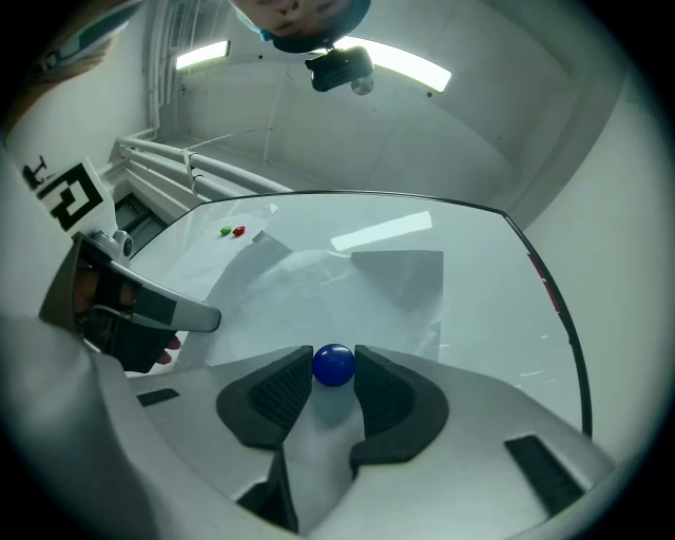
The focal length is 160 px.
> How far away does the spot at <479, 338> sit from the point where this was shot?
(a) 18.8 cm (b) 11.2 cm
(b) 11.2 cm
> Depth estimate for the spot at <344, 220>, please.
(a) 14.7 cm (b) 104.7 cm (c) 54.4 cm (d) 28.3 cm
(d) 28.3 cm
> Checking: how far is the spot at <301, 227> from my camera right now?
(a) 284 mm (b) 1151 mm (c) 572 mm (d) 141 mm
(a) 284 mm
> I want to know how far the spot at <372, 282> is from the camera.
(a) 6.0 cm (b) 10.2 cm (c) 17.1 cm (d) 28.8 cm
(c) 17.1 cm
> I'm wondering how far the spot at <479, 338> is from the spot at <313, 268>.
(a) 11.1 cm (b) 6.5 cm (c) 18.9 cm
(c) 18.9 cm
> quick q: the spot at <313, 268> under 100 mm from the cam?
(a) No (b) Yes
(a) No
